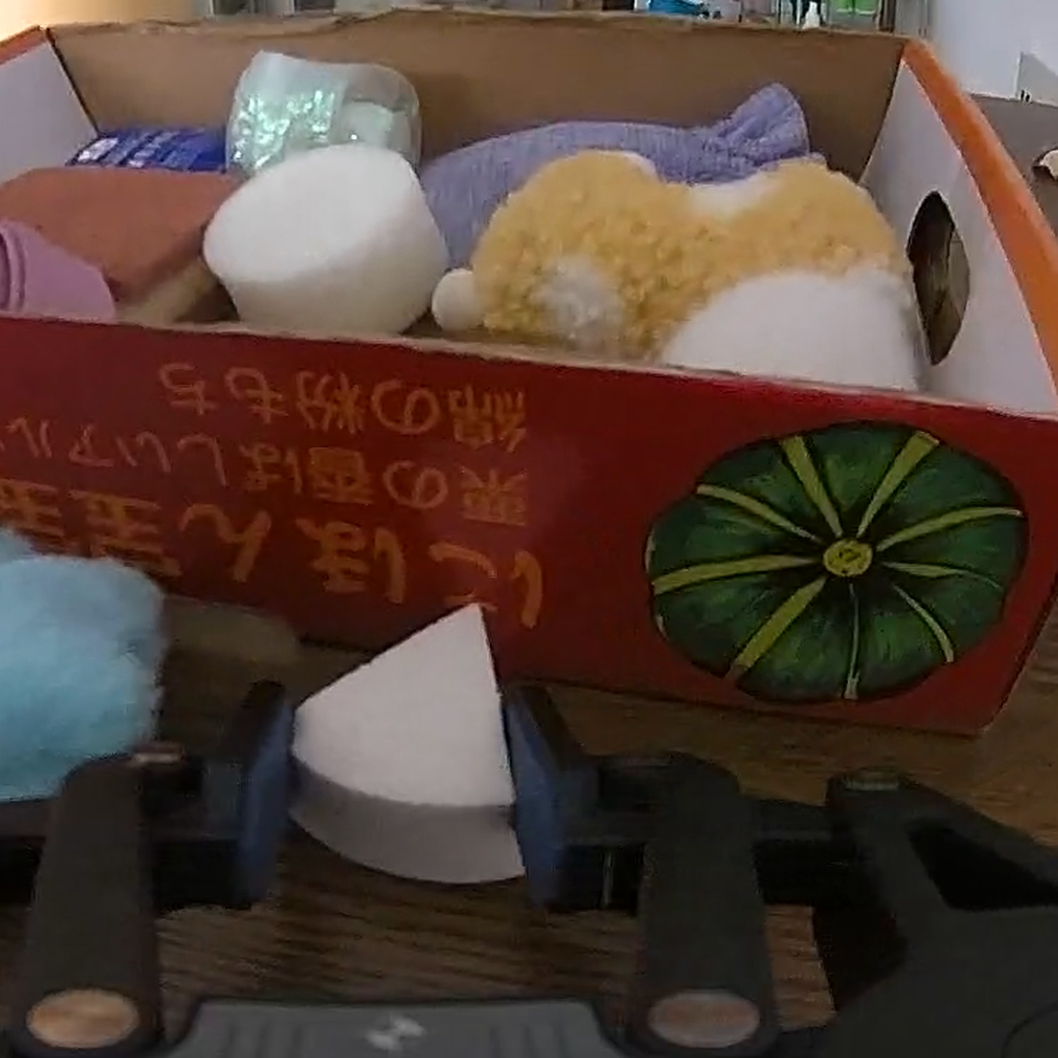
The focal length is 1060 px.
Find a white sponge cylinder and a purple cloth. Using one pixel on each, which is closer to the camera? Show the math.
White sponge cylinder: at (328, 239), depth ≈ 26.1 cm
Purple cloth: at (470, 181), depth ≈ 31.0 cm
Comparison: 26.1 < 31.0
Closer to the camera: white sponge cylinder
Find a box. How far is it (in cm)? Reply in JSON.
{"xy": [676, 534], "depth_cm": 15.6}
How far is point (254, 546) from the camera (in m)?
0.186
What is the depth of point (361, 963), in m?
0.146
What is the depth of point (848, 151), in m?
0.323
